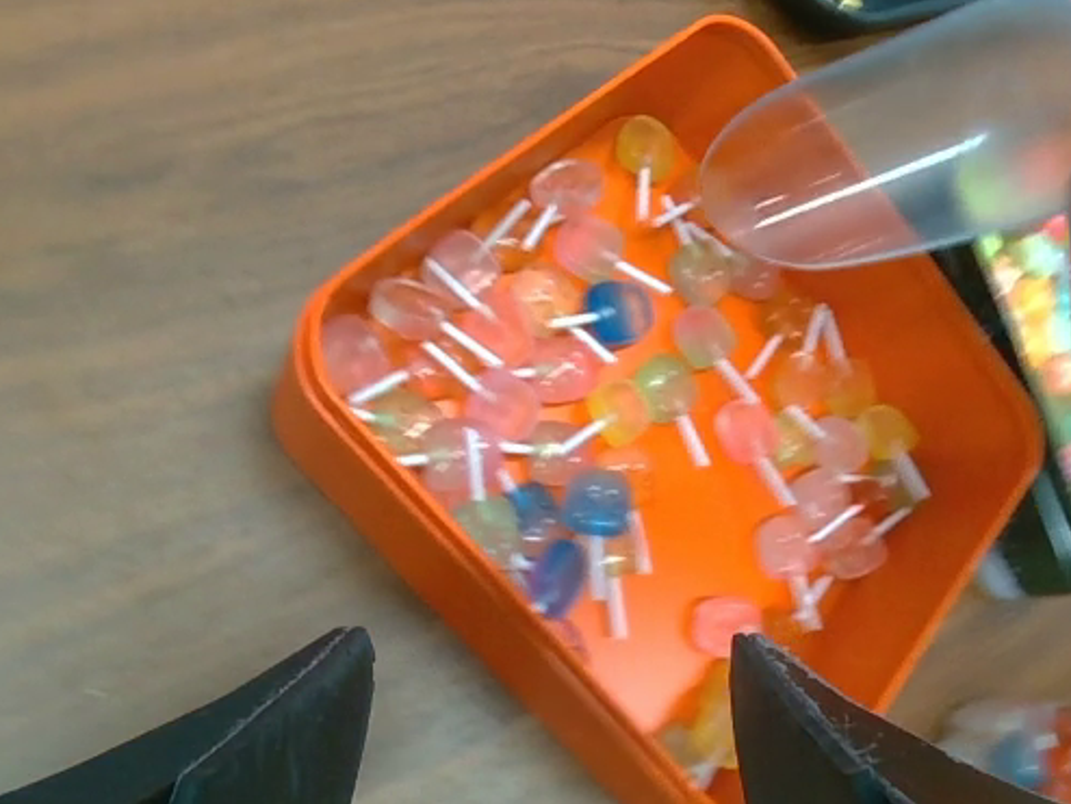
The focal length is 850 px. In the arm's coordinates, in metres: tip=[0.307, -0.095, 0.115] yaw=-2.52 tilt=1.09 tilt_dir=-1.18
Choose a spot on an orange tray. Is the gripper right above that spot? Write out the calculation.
Orange tray: at (902, 321)
Spot straight below the gripper: (418, 661)
Error right in the image ≈ 0.158 m
Error up in the image ≈ 0.118 m
Image right, in the arm's axes = (cos(yaw), sin(yaw)) = (cos(-2.52), sin(-2.52)) = (-0.813, -0.582)
Image up, in the arm's axes = (-sin(yaw), cos(yaw)) = (0.582, -0.813)
Move = error right × image right + error up × image up = 0.158 × (-0.813, -0.582) + 0.118 × (0.582, -0.813) = (-0.060, -0.188) m
Target = tip + move = (0.307, -0.095) + (-0.060, -0.188) = (0.247, -0.283) m
Length of the move = √((-0.060)² + (-0.188)²) = 0.197 m
Lined up (within 0.02 m)? 0.197 ≥ 0.02, so no
